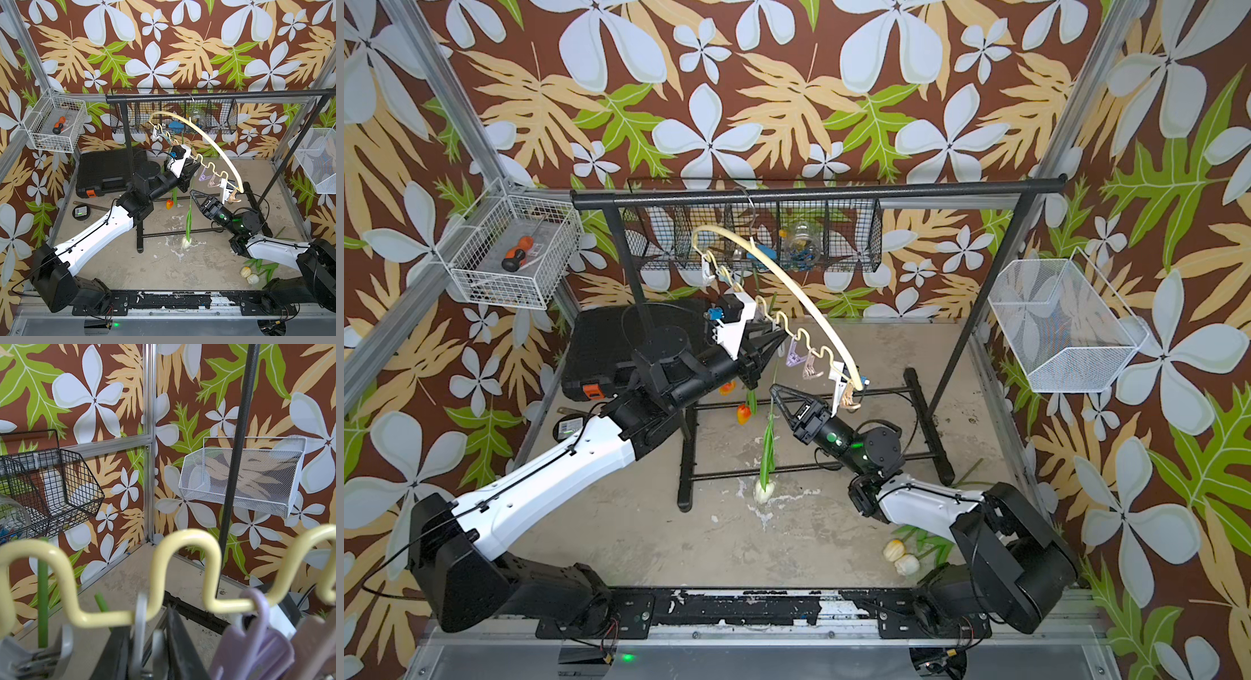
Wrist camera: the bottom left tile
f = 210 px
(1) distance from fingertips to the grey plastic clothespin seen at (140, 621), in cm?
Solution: 1.6 cm
